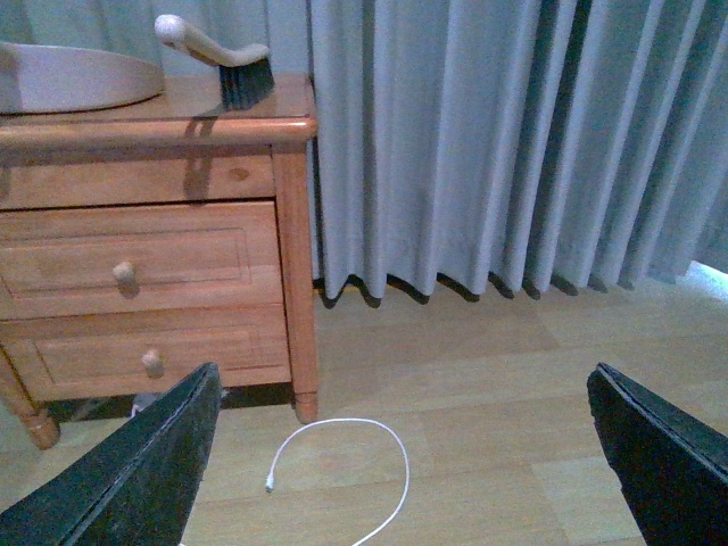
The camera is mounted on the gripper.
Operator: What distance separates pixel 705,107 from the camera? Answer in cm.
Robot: Its depth is about 89 cm.
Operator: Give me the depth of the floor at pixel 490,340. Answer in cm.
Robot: Somewhere near 101 cm.
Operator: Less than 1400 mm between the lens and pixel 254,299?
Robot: Yep.
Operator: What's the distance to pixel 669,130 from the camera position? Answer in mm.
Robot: Looks like 891 mm.
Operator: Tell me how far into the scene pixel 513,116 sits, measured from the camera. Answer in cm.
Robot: Pixel 513,116 sits about 83 cm away.
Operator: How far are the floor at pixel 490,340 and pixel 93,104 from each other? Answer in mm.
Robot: Looks like 844 mm.
